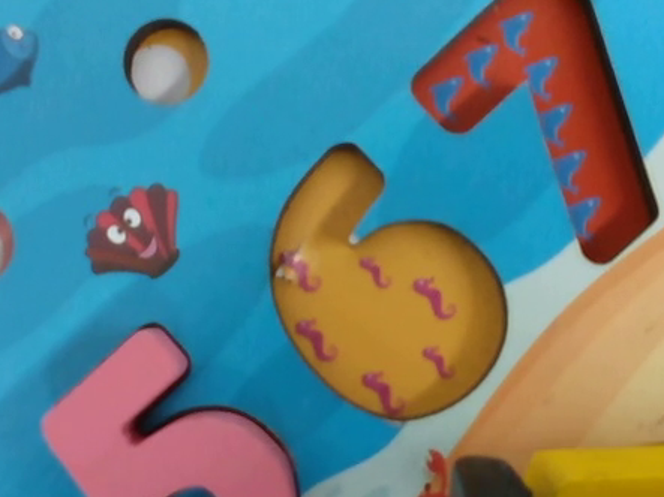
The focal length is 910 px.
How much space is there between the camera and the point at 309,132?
0.125 metres

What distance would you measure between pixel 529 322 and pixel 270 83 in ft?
0.157

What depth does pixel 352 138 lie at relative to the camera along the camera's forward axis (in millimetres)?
125

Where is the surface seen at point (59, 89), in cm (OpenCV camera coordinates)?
(-3.7, -2.2, 12.5)

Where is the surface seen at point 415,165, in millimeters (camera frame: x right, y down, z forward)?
(11, -11, 125)

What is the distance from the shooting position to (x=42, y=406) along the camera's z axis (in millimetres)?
123

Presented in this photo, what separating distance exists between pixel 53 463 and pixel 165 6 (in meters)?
0.064

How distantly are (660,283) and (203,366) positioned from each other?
0.062m

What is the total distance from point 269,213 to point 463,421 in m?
0.039

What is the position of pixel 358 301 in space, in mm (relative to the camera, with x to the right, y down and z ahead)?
(4, 7, 127)

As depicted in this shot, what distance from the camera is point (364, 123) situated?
12.5cm

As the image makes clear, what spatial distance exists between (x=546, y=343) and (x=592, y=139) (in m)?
0.028

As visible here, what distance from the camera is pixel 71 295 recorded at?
0.406 feet

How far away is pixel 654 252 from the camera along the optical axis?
0.125 meters

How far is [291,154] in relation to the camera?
0.410 feet

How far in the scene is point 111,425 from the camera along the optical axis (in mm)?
117

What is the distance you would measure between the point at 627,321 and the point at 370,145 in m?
0.042

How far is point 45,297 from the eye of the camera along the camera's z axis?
0.406ft
